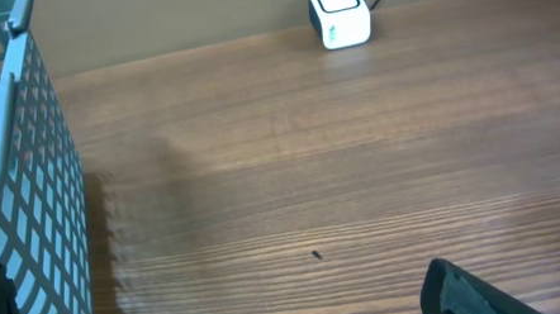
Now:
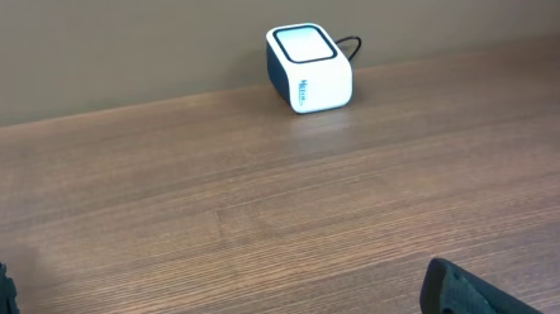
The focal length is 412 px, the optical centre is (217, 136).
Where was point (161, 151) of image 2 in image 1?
[233, 79]
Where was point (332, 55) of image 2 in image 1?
[356, 4]
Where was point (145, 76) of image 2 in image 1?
[218, 23]
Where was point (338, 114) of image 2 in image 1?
[359, 49]
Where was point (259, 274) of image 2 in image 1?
[292, 149]
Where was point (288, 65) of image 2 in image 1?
[322, 14]
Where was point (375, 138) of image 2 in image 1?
[380, 68]
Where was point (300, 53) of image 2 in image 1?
[332, 4]
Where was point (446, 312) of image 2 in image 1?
on the gripper
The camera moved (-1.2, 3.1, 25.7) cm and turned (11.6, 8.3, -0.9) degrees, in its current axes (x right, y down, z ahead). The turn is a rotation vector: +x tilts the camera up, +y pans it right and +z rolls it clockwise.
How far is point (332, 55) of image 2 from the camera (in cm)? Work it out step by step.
In image 1: (356, 4)
Lens distortion: small
With the camera's turn undone = (356, 4) rotated by (-11.6, -8.3, 0.9) degrees = (289, 96)
Shift in x = 289 − 332 = -43 px
Pixels from centre = 289 − 217 = 72 px
Depth = (focal length × move right − pixels from centre × move ahead) ÷ shift = (412 × (-1.2) − 72 × 25.7) ÷ (-43) = (-494.4 − 1850.4) ÷ (-43) = -2344.8 ÷ (-43) = 54.5 cm
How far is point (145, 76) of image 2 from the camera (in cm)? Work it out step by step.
In image 1: (218, 23)
Lens distortion: small
With the camera's turn undone = (218, 23) rotated by (-11.6, -8.3, 0.9) degrees = (160, 108)
Shift in y = 108 − 76 = 32 px
Pixels from centre = 108 − 136 = -28 px
Depth = (focal length × move down − pixels from centre × move ahead) ÷ shift = (412 × 3.1 − (-28) × 25.7) ÷ 32 = (1277.2 − (-719.6)) ÷ 32 = 1996.8 ÷ 32 = 62.4 cm
